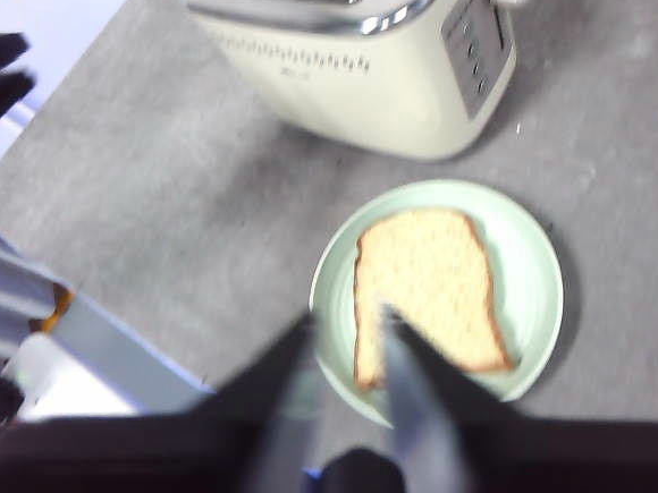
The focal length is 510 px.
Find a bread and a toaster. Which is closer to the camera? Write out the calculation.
Bread: at (423, 265), depth: about 41.7 cm
Toaster: at (380, 50), depth: about 34.7 cm
Depths: 34.7 < 41.7
Answer: toaster
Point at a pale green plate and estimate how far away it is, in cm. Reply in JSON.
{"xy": [523, 263], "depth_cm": 40.1}
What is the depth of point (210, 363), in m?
0.480
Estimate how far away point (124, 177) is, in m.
0.651
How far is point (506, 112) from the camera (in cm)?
47.7
